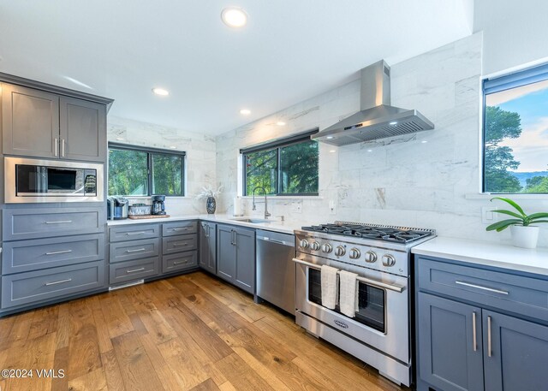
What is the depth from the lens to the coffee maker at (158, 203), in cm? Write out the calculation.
Opposite edges: (158, 195), (158, 215)
Real size across the view ≈ 31.6 cm
Apparent size = 215 − 195 = 20 px
Focal length ≈ 240 px
Distance from the camera = focal length × real size / apparent size = 240 × 31.6 / 20 = 379.2 cm
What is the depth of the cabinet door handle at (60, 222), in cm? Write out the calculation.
Opposite edges: (45, 222), (72, 221)
Real size across the view ≈ 29.8 cm
Apparent size = √((72 − 45)² + (222 − 221)²) = 27 px
Distance from the camera = focal length × real size / apparent size = 240 × 29.8 / 27 = 264.9 cm
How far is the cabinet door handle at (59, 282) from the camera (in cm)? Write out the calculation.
Opposite edges: (44, 285), (71, 279)
Real size across the view ≈ 30.4 cm
Apparent size = √((71 − 44)² + (285 − 279)²) = 28 px
Distance from the camera = focal length × real size / apparent size = 240 × 30.4 / 28 = 260.6 cm
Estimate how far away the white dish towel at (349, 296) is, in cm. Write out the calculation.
Opposite edges: (348, 271), (349, 317)
Real size across the view ≈ 32.6 cm
Apparent size = √((349 − 348)² + (317 − 271)²) = 46 px
Distance from the camera = focal length × real size / apparent size = 240 × 32.6 / 46 = 170.1 cm
